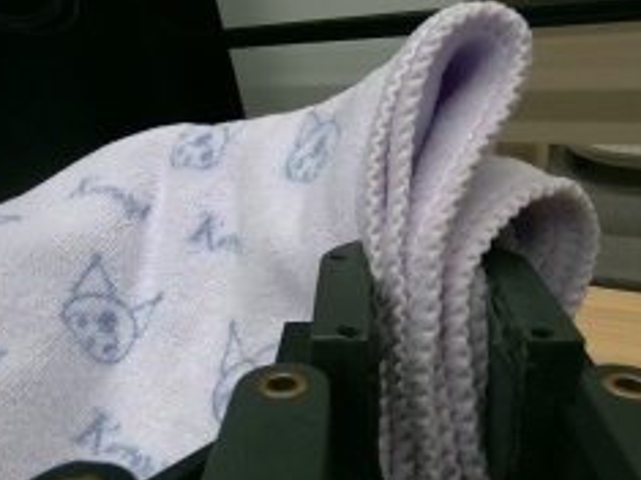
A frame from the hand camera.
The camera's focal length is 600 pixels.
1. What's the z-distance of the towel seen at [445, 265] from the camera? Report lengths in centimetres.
Approximately 9.2 centimetres.
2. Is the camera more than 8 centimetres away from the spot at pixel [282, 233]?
Yes.
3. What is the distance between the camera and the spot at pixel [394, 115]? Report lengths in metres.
Approximately 0.094 metres.
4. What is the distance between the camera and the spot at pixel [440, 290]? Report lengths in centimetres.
Approximately 9.0 centimetres.
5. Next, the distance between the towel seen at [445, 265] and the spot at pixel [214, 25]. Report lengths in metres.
Approximately 1.392 metres.
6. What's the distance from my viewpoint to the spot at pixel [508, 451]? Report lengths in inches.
Approximately 3.0 inches.
